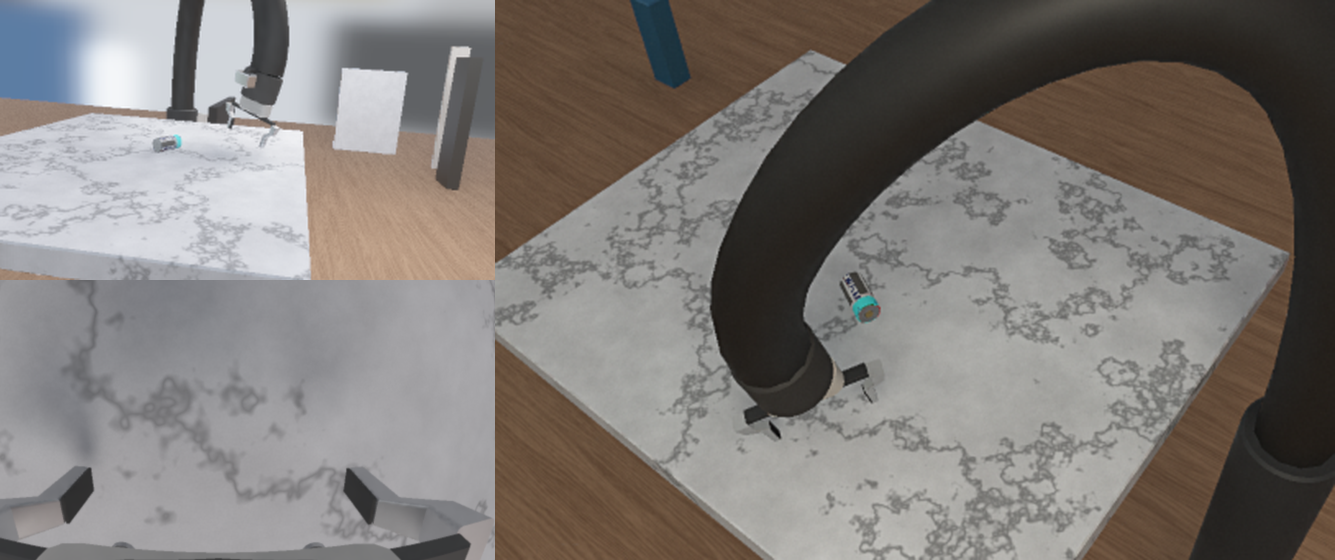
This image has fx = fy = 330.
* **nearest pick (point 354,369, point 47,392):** point 47,392
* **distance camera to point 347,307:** 0.140 m
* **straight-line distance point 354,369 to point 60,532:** 0.144 m
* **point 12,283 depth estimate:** 0.096 m
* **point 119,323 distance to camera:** 0.112 m
